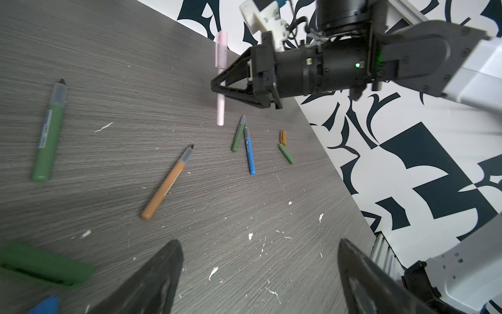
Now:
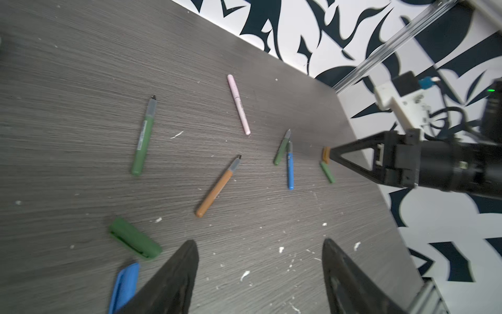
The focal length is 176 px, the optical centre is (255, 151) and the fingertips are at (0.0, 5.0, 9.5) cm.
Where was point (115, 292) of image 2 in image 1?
out of view
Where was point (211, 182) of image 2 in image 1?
[159, 178]
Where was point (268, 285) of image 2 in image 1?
[241, 276]
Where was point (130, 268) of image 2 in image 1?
[43, 307]
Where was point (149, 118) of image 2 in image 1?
[55, 107]
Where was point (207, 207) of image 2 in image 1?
[156, 207]
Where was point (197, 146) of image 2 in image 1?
[135, 139]
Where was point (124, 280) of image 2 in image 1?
out of view
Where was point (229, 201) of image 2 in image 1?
[185, 196]
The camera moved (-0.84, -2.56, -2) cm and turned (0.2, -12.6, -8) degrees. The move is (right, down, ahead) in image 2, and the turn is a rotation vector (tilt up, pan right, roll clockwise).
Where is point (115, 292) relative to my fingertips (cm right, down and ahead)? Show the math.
In image 1: out of view, so can't triangulate
Estimated depth ≈ 16.5 cm
Right of the camera ≈ -13.3 cm
Down from the camera ≈ 12.5 cm
From the fingertips = (right, down, depth) - fingertips = (-13.3, 12.5, 16.5) - (0.0, 5.0, 9.5) = (-13.3, 7.5, 7.0) cm
Between the fingers? no
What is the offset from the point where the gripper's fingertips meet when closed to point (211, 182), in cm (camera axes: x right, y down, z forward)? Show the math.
In image 1: (159, 178)
Lens distortion: small, but non-square pixels can throw off triangulation
Estimated depth ≈ 27.3 cm
Right of the camera ≈ -6.8 cm
Down from the camera ≈ 4.5 cm
From the fingertips = (right, down, depth) - fingertips = (-6.8, 4.5, 27.3) - (0.0, 5.0, 9.5) = (-6.8, -0.5, 17.8) cm
Between the fingers? no
